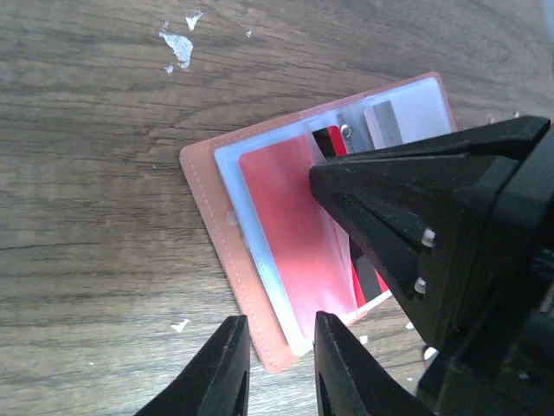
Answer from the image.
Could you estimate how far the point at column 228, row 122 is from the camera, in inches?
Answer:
Looks like 5.8 in.
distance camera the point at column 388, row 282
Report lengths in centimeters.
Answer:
The depth is 12.5 cm.
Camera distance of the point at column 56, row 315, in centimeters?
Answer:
Approximately 12.0 cm.
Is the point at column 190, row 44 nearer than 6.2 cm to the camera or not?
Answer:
Nope.
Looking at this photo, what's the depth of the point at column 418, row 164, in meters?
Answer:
Somewhere near 0.100 m.
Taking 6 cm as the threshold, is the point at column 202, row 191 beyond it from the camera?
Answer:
Yep.
